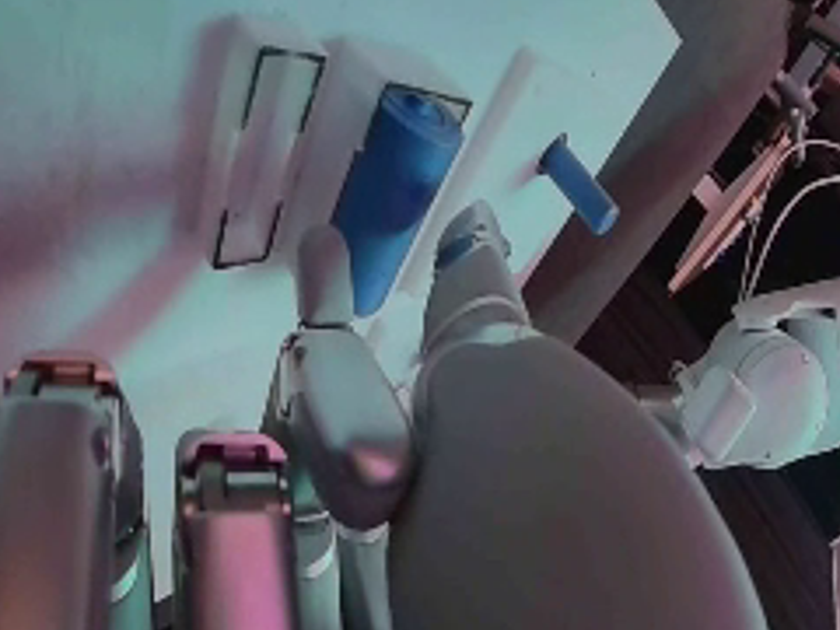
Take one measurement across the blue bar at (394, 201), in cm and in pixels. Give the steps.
True size: about 2.5 cm
Edge pixels: (344, 180), (424, 214)
Apparent size = sqrt((424 - 344)^2 + (214 - 180)^2) = 87 px
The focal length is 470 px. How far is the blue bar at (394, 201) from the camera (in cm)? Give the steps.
Depth = focal length * true size / apparent size = 470 * 2.5 / 87 = 13.5 cm
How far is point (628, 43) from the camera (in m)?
0.208
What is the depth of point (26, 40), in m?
0.062
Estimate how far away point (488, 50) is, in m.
0.151
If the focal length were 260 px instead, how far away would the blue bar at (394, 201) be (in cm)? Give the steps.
Depth = focal length * true size / apparent size = 260 * 2.5 / 87 = 7.5 cm
